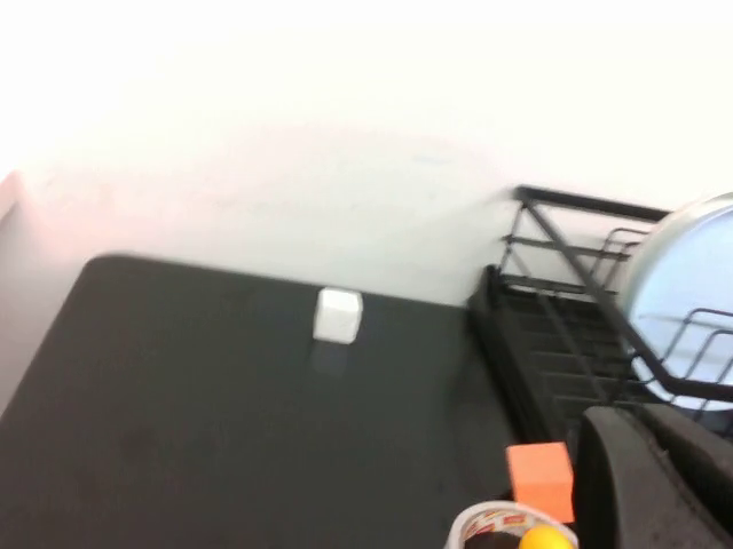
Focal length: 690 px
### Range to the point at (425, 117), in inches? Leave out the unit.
25.4

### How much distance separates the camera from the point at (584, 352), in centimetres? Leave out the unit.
67.6

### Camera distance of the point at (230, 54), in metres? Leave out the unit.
0.610

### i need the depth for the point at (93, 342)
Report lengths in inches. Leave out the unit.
21.1

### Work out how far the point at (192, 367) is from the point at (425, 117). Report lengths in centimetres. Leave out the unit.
31.0

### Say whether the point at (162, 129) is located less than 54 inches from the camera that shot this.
yep

